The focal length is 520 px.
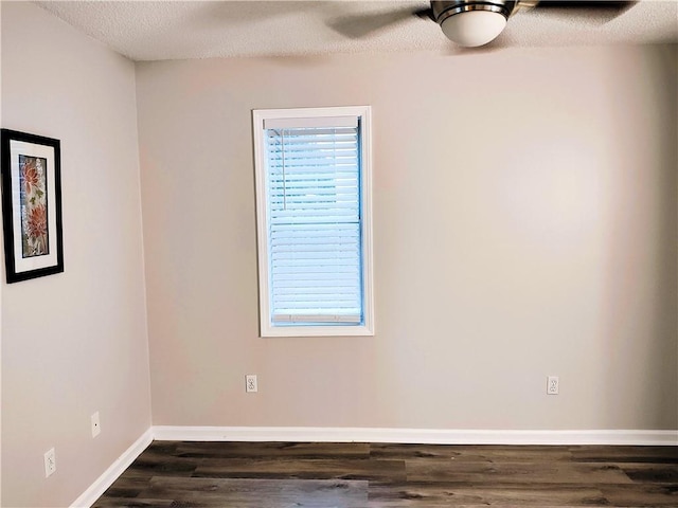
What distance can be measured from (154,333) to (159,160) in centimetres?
110

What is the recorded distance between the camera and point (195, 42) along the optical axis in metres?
2.82

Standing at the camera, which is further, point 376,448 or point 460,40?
point 376,448

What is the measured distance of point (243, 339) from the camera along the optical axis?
3270 millimetres

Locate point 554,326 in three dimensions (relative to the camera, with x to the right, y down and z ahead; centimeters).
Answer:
(130, 44, 313)

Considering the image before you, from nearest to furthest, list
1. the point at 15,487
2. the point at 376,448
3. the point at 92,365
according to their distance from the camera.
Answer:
the point at 15,487
the point at 92,365
the point at 376,448

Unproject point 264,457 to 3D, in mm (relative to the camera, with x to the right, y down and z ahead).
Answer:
(-445, 1216, 3092)

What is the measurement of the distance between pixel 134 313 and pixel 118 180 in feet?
2.64

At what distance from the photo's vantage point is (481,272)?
10.3 feet

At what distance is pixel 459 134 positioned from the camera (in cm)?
306

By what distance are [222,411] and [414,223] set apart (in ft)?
5.57

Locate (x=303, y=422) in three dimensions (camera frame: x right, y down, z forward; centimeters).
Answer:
(-23, 107, 329)

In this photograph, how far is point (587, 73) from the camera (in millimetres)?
3000

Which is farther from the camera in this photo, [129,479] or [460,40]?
[129,479]

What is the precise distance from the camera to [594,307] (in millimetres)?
3104

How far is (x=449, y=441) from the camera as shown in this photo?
321 cm

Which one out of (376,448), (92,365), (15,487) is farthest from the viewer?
(376,448)

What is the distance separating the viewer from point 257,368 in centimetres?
328

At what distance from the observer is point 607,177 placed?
3043 millimetres

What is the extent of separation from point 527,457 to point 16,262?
2.83 m

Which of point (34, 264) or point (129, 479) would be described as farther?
point (129, 479)

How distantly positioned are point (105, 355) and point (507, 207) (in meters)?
2.43

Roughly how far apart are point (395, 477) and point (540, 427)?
1.01 metres
